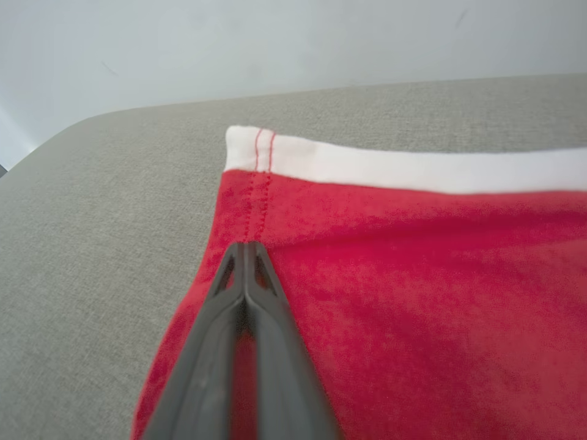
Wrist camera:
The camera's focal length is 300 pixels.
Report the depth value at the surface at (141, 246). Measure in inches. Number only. 6.8
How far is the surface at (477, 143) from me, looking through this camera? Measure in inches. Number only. 6.5
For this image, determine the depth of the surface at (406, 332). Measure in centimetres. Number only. 11.4
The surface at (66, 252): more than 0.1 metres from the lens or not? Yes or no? yes
